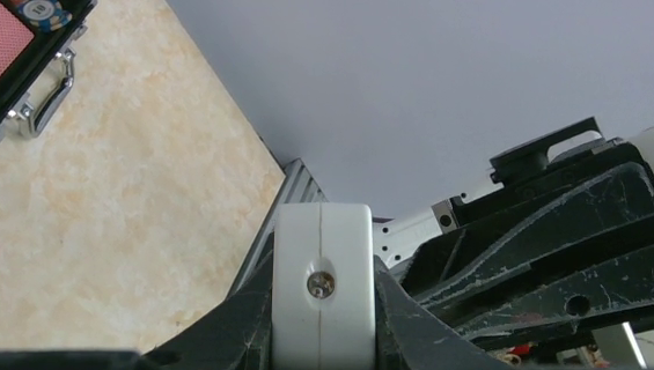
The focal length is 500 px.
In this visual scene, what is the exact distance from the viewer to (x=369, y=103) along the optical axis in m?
0.85

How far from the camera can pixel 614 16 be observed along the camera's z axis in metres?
0.72

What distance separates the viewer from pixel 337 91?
0.85 metres

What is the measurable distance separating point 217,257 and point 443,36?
47.5cm

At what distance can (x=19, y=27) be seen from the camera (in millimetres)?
468

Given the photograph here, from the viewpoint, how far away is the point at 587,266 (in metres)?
0.19

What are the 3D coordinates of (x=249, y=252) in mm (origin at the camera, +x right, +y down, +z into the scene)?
(-107, 94, 689)

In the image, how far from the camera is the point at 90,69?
0.56 m

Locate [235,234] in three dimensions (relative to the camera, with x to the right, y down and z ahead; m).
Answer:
(-0.124, 0.067, 0.676)

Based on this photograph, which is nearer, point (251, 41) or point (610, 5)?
point (610, 5)

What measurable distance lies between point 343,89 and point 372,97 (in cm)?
5.0

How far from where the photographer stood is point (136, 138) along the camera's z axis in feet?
1.91

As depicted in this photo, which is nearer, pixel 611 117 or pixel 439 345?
pixel 439 345

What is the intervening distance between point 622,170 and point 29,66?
1.505 ft

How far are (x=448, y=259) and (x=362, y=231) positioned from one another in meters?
0.13

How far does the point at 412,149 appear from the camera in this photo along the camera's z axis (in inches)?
34.71

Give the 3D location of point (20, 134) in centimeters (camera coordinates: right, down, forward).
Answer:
(-27.8, -4.6, 45.0)

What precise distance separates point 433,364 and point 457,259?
0.16 metres

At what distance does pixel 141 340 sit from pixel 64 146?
205mm

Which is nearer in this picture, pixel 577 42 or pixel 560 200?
pixel 560 200

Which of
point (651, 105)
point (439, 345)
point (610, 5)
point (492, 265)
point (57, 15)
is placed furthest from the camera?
point (651, 105)

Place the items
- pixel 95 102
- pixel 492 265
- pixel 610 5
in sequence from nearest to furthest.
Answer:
pixel 492 265
pixel 95 102
pixel 610 5

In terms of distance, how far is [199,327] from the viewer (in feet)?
0.29
